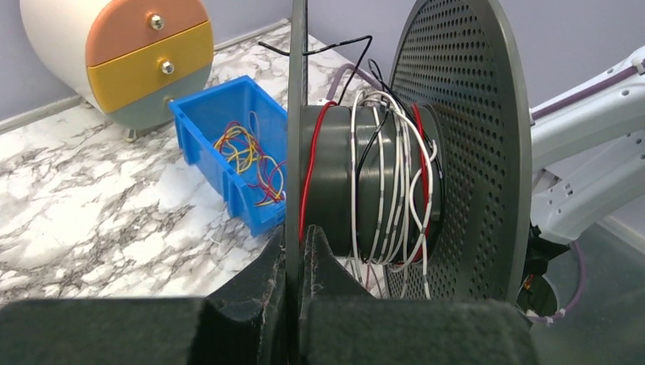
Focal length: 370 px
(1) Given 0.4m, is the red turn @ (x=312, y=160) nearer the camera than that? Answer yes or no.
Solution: Yes
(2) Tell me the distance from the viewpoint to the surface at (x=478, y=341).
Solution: 3.2cm
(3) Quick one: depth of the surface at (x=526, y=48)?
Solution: 70.3cm
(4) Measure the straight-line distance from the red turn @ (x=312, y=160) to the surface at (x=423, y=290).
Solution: 7.9cm
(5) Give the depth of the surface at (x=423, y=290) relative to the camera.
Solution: 16.8cm
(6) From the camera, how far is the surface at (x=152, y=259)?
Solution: 52.6cm
